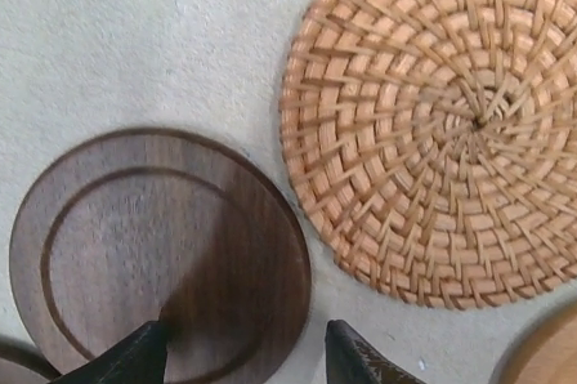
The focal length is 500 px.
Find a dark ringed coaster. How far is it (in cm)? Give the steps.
Pixel: (160, 264)
Edge pixels: (20, 208), (306, 325)
Size in pixels = sqrt((306 - 20)^2 + (325 - 208)^2) = 309 px
Real size: about 9.0 cm
Depth = focal length * real size / size in pixels = 500 * 9.0 / 309 = 14.6 cm
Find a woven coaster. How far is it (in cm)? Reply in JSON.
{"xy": [486, 116], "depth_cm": 13.1}
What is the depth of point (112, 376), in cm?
10.0
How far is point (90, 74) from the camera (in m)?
0.136
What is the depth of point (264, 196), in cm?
13.9
